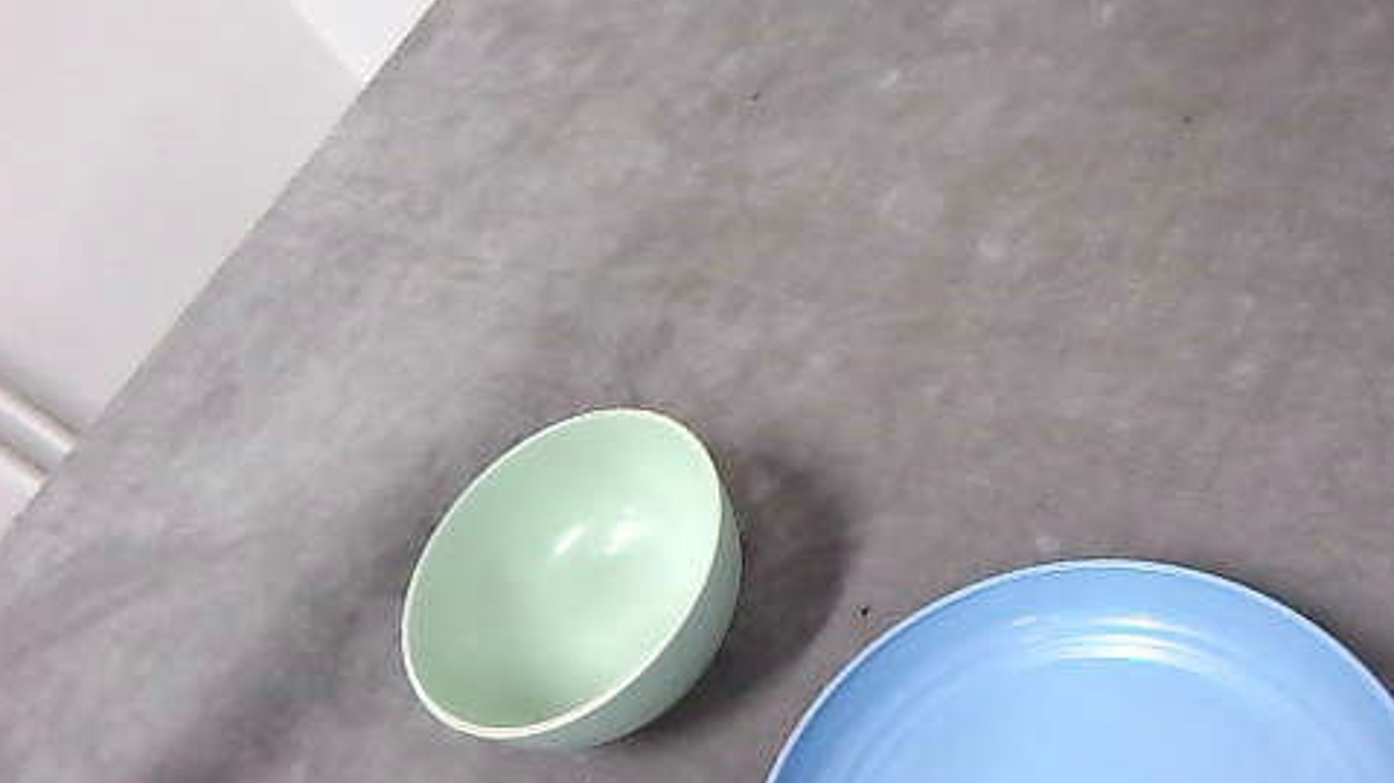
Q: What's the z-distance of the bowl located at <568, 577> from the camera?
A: Maybe 0.534m.
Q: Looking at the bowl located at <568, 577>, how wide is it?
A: I'd put it at 0.134m.
